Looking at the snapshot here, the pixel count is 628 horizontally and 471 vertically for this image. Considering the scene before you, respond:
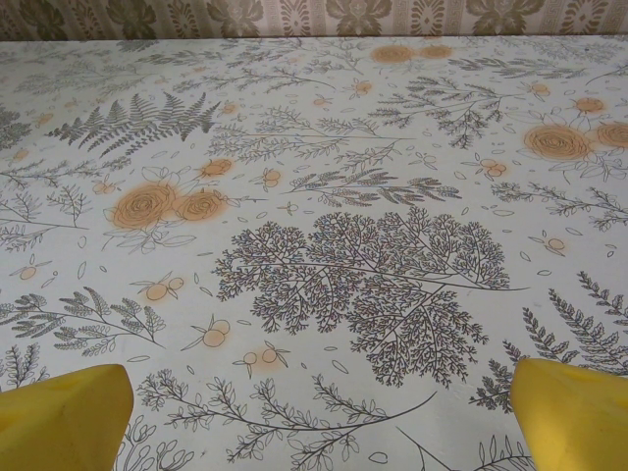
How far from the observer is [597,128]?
26.1cm

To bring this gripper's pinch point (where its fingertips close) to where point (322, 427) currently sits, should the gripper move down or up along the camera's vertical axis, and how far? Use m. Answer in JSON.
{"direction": "down", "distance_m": 0.043}

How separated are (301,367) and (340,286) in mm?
47

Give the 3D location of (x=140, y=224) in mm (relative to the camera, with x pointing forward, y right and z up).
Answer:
(248, -115, 7)

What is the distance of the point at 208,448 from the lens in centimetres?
15.5

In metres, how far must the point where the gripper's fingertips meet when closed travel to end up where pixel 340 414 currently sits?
0.076

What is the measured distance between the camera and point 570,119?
10.68 inches

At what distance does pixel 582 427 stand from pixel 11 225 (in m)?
0.326

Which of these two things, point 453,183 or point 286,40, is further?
point 286,40

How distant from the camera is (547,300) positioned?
0.182 metres

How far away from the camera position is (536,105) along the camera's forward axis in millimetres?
287

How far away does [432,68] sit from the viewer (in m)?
0.341

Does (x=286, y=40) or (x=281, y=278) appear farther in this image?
(x=286, y=40)

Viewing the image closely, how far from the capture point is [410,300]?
0.190 metres

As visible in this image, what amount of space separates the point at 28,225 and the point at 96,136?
10.3 centimetres

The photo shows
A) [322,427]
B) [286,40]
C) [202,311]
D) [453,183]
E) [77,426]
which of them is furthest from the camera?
[286,40]

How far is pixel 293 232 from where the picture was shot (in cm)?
22.9

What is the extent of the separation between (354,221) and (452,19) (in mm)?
283

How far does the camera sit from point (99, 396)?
0.268 feet

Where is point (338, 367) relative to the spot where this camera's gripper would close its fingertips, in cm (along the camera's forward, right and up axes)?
(7.9, 0.8, -2.4)

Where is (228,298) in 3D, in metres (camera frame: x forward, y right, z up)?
(0.203, -0.047, -0.034)

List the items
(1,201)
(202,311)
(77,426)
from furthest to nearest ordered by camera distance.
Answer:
(1,201) → (202,311) → (77,426)

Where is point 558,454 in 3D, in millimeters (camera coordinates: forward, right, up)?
(78, 50, -45)

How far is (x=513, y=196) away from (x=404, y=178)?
0.216 feet

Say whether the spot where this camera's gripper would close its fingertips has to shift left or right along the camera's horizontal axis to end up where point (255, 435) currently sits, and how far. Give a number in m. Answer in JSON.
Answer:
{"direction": "left", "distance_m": 0.026}
